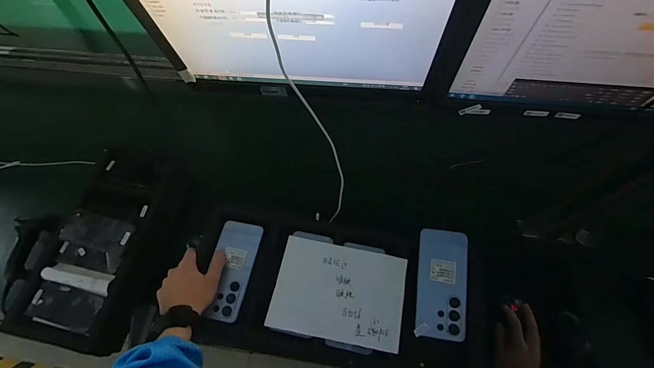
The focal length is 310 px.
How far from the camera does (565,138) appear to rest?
2.012 feet

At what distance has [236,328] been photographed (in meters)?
0.708

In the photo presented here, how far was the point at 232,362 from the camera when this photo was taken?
124.1 cm

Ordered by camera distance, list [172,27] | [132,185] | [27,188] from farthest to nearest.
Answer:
[27,188] → [132,185] → [172,27]

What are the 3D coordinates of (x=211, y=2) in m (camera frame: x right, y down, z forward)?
(-0.127, -0.199, 0.346)

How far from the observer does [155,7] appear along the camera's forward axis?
360mm

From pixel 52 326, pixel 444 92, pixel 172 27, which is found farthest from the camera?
pixel 52 326

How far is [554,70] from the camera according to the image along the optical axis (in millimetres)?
363

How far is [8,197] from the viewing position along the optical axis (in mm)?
1176

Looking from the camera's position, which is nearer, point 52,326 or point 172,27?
point 172,27

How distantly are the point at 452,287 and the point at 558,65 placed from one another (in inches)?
13.19

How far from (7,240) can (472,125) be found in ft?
4.267

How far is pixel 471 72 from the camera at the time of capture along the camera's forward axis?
391mm

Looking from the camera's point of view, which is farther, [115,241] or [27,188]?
[27,188]

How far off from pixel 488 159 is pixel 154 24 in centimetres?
75.9

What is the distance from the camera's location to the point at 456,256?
0.509 m

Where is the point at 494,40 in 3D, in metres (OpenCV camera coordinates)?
(0.184, -0.158, 0.346)

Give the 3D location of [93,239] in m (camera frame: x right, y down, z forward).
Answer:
(-0.554, 0.132, 0.745)

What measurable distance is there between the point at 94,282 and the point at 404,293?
656 millimetres

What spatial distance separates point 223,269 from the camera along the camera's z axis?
545 mm

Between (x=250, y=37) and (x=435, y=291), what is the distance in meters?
0.455

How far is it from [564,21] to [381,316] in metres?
0.435

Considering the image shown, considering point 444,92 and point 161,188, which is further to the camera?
point 161,188
